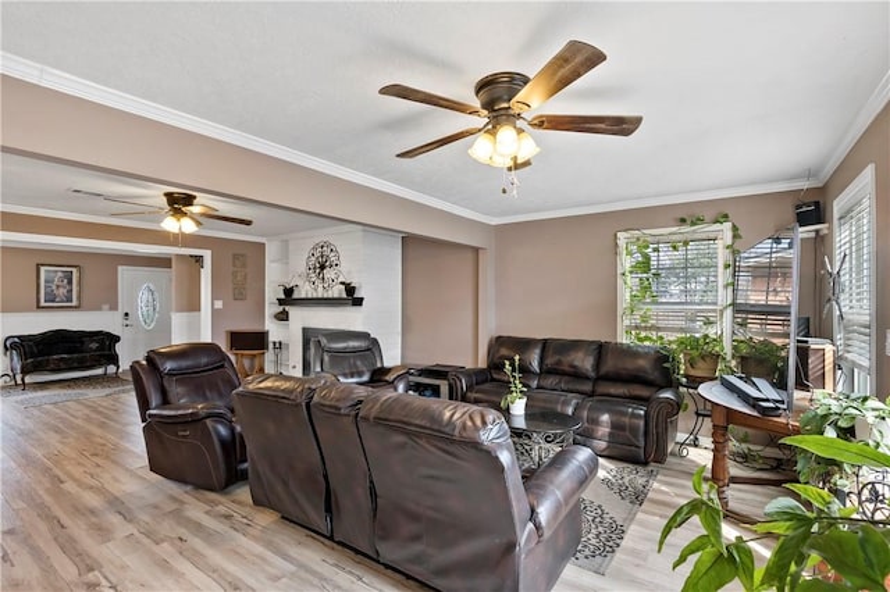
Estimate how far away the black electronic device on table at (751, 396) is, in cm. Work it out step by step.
Edge pixels: (725, 374), (780, 415)
Physical size: about 41.2 cm
Size in pixels = sqrt((780 - 725)^2 + (415 - 374)^2) = 69 px
Focal length: about 430 px
Distance from the camera = focal length * physical size / size in pixels = 430 * 41.2 / 69 = 256.8 cm
